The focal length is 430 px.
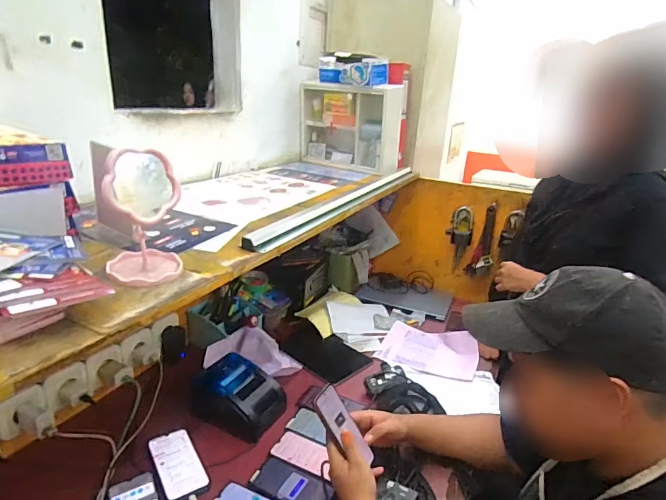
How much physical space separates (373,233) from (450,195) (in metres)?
0.314

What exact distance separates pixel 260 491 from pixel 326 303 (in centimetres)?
66.8

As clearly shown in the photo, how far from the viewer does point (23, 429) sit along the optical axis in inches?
31.05

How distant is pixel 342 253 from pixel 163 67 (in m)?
0.800

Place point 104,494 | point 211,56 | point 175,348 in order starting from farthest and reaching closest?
1. point 211,56
2. point 175,348
3. point 104,494

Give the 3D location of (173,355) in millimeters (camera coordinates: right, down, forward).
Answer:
(-384, 255, 1054)

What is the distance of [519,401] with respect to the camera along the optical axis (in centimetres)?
60.3

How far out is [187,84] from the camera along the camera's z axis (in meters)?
1.171

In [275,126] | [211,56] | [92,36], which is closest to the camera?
[92,36]

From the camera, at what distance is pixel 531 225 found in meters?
1.164

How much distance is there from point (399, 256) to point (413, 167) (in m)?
0.343

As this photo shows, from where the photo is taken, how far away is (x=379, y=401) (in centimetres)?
99.5

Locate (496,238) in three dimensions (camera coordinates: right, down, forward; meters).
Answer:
(0.567, -0.041, 1.486)

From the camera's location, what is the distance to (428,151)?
168.4 cm

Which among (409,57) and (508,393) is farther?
(409,57)

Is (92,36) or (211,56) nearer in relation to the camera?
(92,36)

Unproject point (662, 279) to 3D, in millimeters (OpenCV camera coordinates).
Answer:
(713, 64, 917)

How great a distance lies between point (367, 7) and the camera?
1.543 metres

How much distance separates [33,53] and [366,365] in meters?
0.994

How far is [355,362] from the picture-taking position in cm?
121.7

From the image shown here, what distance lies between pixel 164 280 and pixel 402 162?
3.791 ft

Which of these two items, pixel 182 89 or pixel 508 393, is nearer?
pixel 508 393

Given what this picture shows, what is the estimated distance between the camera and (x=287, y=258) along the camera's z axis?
1.354 metres
